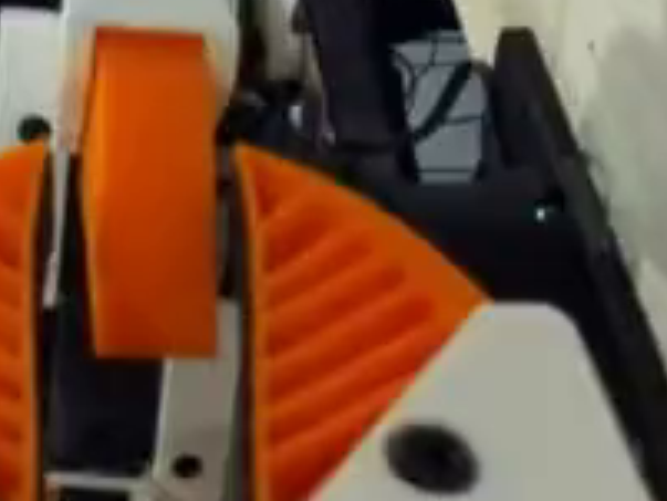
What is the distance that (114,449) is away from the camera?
315 millimetres

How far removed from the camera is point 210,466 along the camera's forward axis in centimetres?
31.7

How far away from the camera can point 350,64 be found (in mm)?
846

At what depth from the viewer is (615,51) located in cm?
41.0

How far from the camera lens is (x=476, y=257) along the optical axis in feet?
1.378

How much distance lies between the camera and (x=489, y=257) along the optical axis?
0.420 m

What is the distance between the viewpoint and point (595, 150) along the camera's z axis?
434 mm

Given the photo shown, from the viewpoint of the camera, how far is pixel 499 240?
1.384 ft

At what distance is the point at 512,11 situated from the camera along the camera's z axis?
20.20 inches
